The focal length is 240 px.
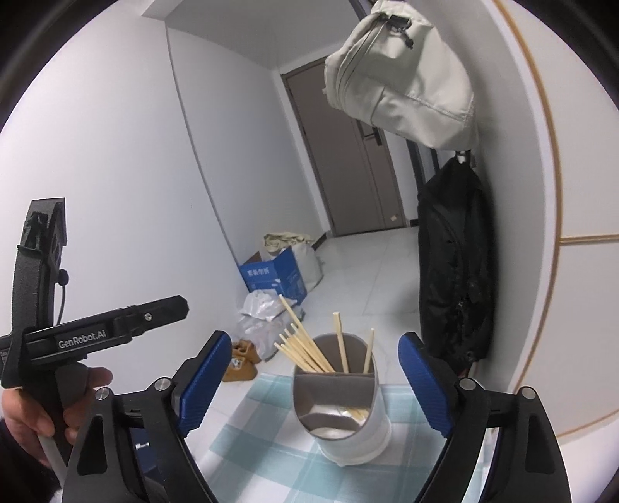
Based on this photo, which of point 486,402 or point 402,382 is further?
point 402,382

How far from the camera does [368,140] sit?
6.897ft

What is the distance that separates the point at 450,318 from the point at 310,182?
2.39m

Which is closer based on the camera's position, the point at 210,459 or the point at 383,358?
the point at 210,459

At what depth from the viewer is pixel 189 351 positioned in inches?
43.13

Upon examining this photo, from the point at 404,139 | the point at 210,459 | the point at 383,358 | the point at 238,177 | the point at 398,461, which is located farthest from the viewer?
the point at 404,139

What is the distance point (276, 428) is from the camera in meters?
0.36

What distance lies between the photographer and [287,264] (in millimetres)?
1504

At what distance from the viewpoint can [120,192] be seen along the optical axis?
2.623 ft

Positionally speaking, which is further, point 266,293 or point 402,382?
point 266,293

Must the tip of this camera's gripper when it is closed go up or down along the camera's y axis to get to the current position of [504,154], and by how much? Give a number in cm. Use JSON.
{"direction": "up", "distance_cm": 18.3}

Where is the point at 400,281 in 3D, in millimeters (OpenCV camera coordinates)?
(543, 84, 1476)

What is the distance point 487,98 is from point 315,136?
2423 millimetres

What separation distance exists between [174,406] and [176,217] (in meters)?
1.30

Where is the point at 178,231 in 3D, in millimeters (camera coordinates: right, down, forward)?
(-742, -200, 1116)

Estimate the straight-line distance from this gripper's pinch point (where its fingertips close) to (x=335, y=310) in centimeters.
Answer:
131.2

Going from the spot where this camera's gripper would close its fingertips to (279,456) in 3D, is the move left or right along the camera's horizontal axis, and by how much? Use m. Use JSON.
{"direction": "left", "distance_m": 0.062}

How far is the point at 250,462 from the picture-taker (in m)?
0.29

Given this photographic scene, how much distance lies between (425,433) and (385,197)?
236.0 cm

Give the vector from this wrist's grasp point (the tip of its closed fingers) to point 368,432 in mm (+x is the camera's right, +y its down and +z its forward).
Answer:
(59, 155, 98)

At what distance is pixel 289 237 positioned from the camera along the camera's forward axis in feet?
5.42

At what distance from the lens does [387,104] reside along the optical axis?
25.6 cm

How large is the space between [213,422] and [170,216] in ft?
3.40

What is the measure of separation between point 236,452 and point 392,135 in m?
2.48

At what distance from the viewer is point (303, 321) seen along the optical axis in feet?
4.62

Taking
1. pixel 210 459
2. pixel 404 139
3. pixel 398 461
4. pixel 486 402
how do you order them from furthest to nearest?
pixel 404 139
pixel 210 459
pixel 398 461
pixel 486 402

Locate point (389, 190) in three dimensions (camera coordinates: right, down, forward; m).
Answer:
(0.740, -0.806, 2.280)
